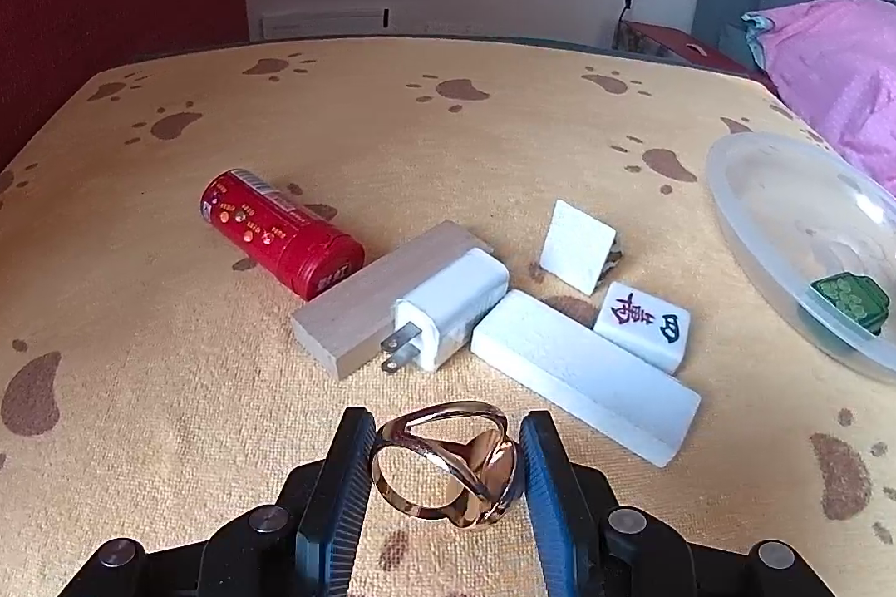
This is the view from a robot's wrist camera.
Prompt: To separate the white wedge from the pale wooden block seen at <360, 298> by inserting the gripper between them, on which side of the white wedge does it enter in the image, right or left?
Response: left

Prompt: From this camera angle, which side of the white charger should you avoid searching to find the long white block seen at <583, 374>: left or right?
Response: left

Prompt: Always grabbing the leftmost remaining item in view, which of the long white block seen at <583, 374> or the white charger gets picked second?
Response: the long white block

